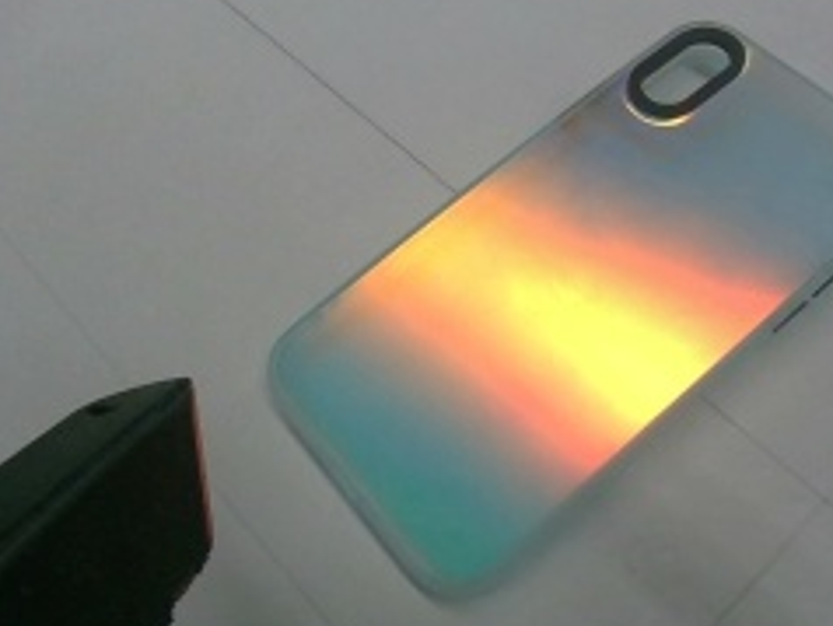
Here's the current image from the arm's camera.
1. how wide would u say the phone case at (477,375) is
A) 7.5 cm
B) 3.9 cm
A
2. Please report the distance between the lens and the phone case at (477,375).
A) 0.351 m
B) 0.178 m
B
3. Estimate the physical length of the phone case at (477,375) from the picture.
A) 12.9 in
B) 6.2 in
B
